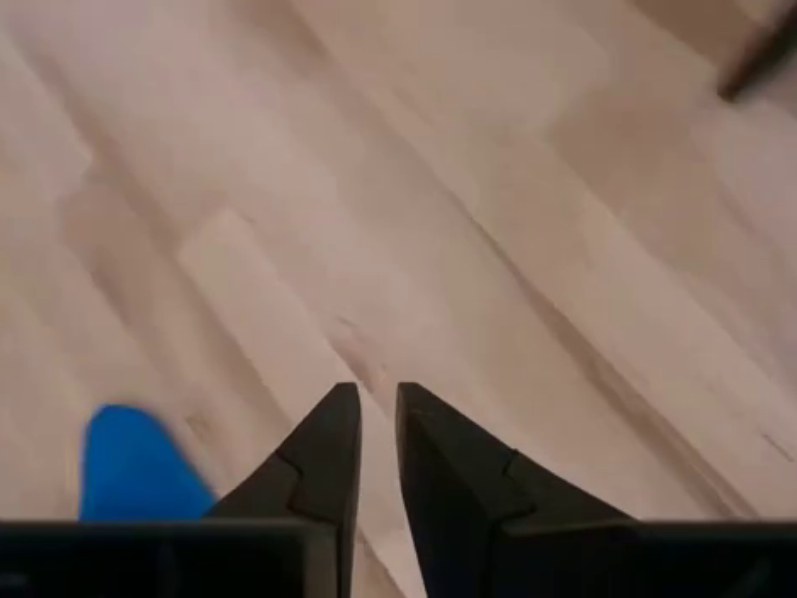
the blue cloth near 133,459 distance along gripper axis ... 6.2 inches
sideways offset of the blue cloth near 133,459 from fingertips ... 4.8 inches left
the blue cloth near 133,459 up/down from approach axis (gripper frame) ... 5.0 inches down
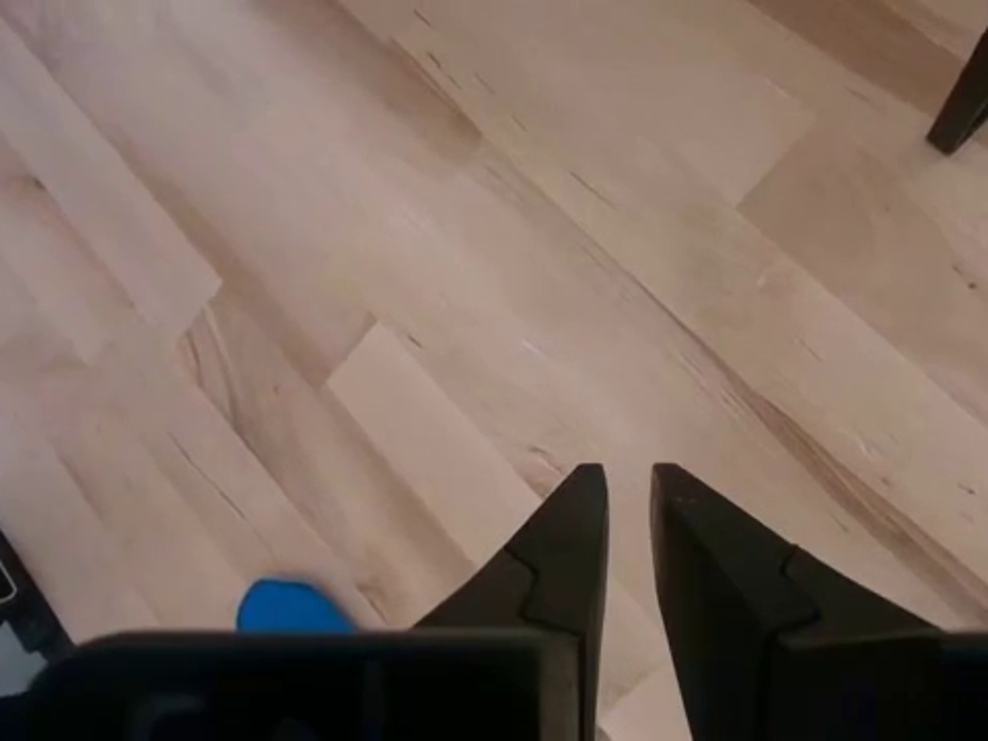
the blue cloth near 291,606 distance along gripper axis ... 5.9 inches
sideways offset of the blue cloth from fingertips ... 5.5 inches left
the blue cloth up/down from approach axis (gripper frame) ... 5.8 inches down
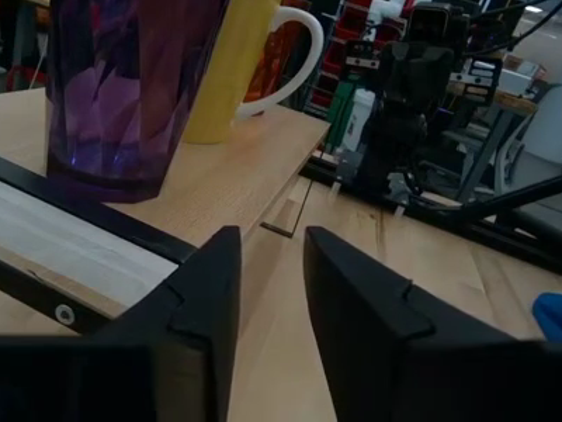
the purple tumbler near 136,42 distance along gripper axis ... 4.1 inches
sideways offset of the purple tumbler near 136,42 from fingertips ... 2.1 inches left
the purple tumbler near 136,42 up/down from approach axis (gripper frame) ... 1.6 inches up
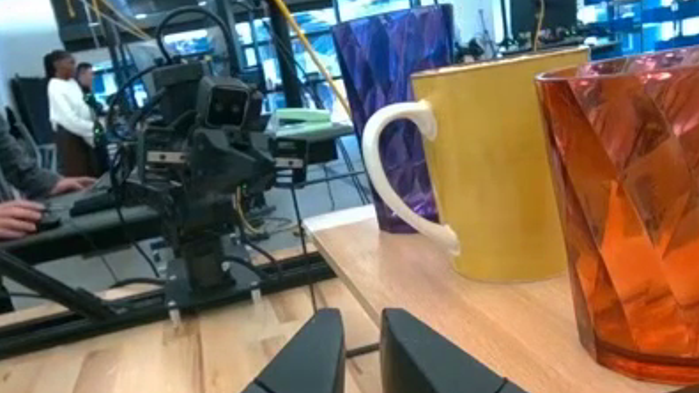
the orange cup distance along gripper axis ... 3.0 inches
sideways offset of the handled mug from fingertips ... 3.1 inches right
